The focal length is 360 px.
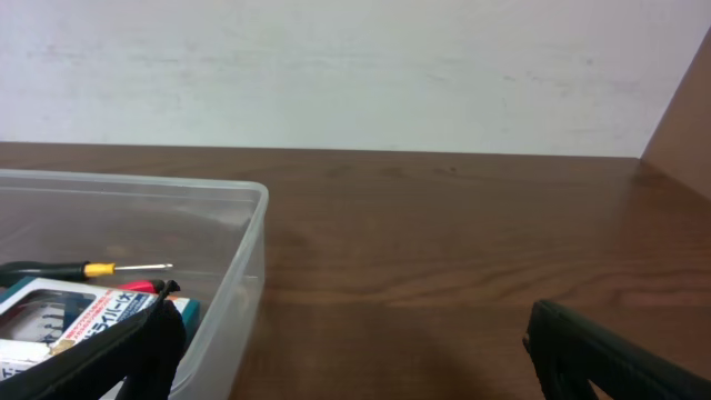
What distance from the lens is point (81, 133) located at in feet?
1.927

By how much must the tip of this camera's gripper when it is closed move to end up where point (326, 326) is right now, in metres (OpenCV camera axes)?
(-0.022, 0.072, 0.207)

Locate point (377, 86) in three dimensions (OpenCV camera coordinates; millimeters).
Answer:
(39, -177, 566)

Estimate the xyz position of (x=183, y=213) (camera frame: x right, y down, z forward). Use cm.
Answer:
(-14.5, 1.3, 30.9)

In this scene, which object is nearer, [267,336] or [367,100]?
[267,336]

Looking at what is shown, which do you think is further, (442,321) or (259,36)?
(259,36)

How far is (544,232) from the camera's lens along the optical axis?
1.423ft

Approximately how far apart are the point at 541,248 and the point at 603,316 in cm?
9.9

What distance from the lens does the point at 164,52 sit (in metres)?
0.528

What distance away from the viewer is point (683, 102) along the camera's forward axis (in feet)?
1.892

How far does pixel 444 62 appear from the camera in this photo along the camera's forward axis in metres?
0.552

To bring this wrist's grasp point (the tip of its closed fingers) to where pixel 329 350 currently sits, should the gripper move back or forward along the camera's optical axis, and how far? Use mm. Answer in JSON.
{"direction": "forward", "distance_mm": 187}

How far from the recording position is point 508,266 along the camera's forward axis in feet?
1.239

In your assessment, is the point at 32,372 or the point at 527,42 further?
the point at 527,42

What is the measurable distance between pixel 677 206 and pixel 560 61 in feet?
0.876

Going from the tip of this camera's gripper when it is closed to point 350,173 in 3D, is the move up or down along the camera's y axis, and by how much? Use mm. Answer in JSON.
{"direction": "up", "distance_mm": 72}

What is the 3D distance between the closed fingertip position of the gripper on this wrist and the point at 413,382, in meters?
0.200

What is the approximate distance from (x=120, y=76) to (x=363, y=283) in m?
0.492

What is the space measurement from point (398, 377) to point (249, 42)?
1.579 feet

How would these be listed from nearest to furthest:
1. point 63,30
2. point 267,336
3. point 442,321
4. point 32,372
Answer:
point 32,372 < point 267,336 < point 442,321 < point 63,30

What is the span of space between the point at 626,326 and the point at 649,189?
13.37 inches

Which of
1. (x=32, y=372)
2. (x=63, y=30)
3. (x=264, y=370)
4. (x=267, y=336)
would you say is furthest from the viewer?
(x=63, y=30)

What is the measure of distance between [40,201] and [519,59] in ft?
2.036

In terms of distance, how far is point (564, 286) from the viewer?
35.5 cm

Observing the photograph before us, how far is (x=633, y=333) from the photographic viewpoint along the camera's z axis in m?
0.307

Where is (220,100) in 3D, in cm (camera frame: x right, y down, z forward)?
(-20.8, -15.5, 56.8)

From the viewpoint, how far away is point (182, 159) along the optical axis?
1.838 ft
